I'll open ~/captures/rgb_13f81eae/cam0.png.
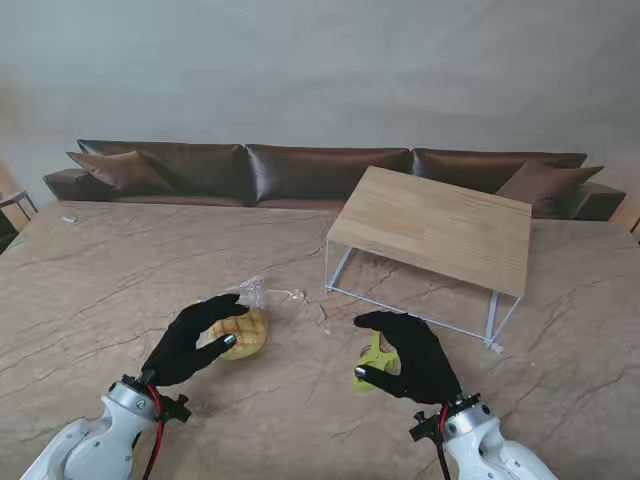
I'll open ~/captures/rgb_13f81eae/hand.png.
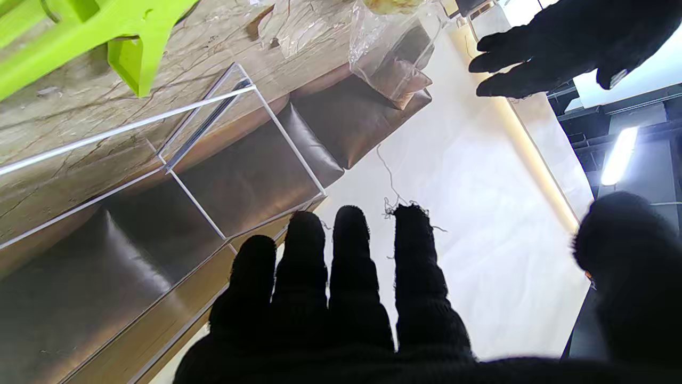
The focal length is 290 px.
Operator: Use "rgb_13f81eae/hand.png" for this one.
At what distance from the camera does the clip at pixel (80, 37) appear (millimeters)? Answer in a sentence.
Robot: I'd estimate 114 mm.
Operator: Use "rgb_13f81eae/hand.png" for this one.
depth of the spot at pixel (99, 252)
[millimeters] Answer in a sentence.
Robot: The spot at pixel (99, 252) sits about 453 mm away.
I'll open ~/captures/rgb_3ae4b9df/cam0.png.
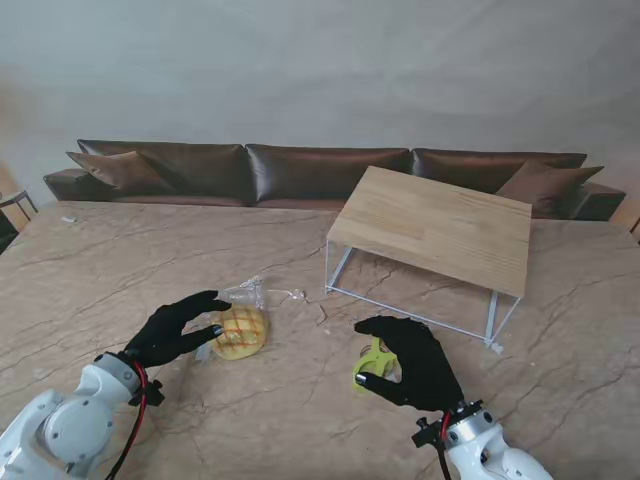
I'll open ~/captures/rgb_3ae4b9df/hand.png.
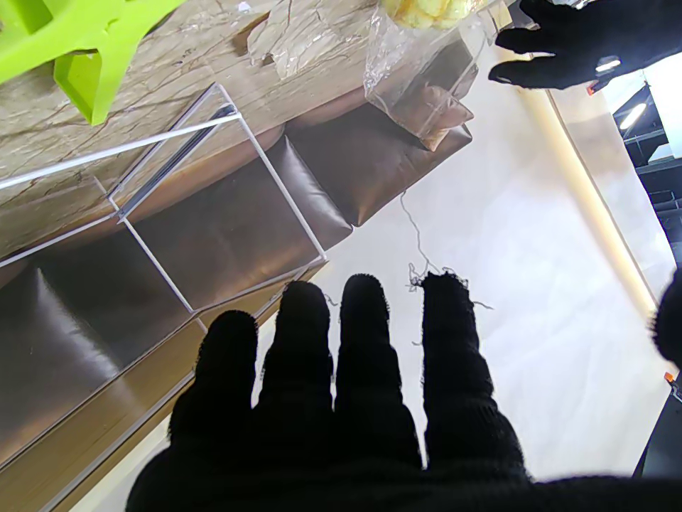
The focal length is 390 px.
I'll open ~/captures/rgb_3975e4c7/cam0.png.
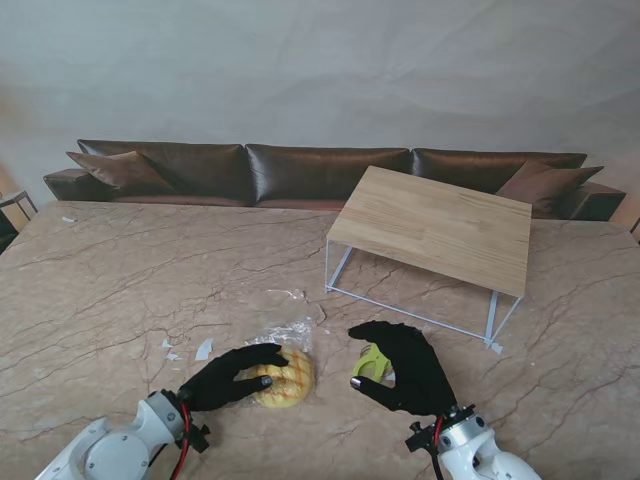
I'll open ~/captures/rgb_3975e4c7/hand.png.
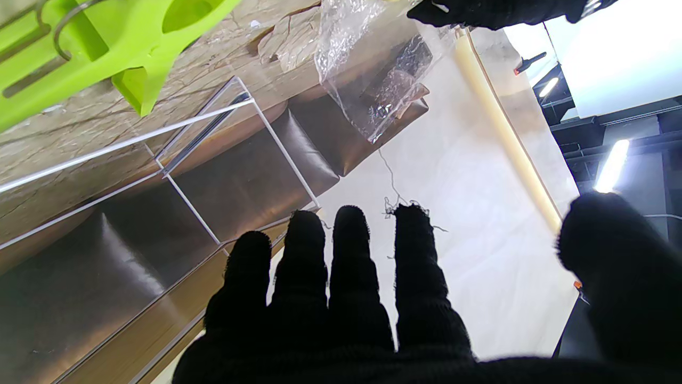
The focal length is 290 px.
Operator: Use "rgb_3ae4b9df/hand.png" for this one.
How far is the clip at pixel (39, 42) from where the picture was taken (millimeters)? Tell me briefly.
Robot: Depth: 124 mm.
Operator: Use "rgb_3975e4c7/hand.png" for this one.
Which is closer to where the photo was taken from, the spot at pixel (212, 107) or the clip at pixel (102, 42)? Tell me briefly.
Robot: The clip at pixel (102, 42).
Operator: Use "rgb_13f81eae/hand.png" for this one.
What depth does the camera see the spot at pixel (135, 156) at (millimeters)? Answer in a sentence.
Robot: I'd estimate 396 mm.
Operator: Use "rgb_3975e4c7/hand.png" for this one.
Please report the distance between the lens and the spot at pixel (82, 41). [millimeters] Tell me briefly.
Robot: Around 113 mm.
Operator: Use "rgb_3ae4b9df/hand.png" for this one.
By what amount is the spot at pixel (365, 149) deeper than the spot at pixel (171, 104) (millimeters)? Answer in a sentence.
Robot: I'd say 455 mm.
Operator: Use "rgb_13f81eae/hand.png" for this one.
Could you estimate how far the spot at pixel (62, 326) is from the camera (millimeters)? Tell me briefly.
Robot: About 409 mm.
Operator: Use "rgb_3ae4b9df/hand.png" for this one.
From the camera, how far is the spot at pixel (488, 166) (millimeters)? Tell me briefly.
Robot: Depth: 908 mm.
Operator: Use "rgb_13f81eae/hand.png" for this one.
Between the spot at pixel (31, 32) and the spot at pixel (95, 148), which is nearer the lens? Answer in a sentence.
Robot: The spot at pixel (31, 32) is nearer the lens.
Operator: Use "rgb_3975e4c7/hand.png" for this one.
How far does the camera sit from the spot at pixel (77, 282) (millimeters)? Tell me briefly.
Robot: 438 mm, roughly.
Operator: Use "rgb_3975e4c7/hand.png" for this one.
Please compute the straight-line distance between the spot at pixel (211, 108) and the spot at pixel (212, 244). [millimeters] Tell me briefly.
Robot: Roughly 279 mm in a straight line.
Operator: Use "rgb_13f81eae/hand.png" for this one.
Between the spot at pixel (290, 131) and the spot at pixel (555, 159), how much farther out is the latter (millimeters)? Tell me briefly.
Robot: About 366 mm.
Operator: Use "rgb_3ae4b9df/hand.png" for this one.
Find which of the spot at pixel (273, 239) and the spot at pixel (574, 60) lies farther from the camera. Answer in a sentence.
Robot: The spot at pixel (273, 239) is further.
